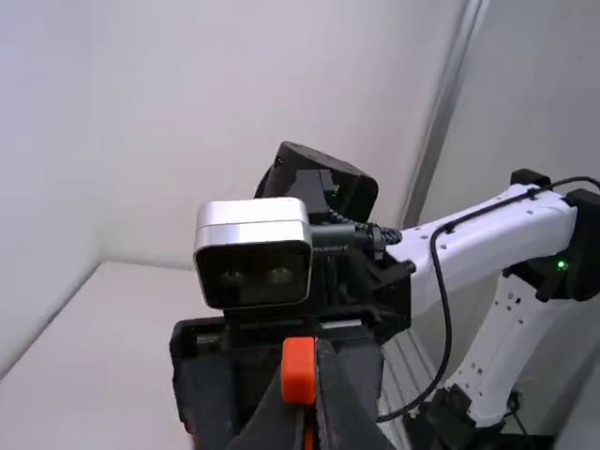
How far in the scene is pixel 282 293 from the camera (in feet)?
0.507

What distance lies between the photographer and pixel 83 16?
0.752 metres

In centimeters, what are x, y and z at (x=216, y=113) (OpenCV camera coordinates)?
(-21.2, -26.4, 84.0)

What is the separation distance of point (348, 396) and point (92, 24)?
36.85 inches

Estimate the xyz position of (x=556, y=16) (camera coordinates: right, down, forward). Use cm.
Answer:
(53.1, -45.4, 77.6)

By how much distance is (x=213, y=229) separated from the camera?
131 mm

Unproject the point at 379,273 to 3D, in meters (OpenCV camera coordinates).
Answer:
(0.052, 0.033, 0.270)

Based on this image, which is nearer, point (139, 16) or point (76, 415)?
point (76, 415)

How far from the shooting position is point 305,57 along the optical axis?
2.625 ft

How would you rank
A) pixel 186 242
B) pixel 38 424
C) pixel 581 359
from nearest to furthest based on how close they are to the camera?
pixel 38 424 < pixel 186 242 < pixel 581 359

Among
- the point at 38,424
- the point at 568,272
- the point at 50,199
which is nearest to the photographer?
the point at 568,272

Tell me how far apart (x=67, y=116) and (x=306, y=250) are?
81.6 cm

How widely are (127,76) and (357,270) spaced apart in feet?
2.541

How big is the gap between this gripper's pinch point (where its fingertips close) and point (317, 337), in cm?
7.3

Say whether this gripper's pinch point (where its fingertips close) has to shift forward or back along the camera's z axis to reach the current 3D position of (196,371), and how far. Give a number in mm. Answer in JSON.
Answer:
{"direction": "forward", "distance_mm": 54}

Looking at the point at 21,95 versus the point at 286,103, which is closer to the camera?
the point at 21,95

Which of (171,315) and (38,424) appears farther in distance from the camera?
(171,315)

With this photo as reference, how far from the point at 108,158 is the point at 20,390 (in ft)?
1.673

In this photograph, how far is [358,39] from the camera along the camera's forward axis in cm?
79.0

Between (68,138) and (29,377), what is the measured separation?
0.463 m

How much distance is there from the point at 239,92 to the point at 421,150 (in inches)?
17.80

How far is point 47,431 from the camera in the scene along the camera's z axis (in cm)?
54.3

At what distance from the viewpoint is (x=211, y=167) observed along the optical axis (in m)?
0.892

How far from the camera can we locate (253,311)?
17.0 centimetres

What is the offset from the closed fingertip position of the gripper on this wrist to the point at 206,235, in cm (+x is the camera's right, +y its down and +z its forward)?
(-3.6, -3.2, 3.4)

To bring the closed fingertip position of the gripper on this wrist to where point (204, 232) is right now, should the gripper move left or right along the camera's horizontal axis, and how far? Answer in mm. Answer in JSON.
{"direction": "left", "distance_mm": 37}

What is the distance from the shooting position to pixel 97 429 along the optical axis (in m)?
0.556
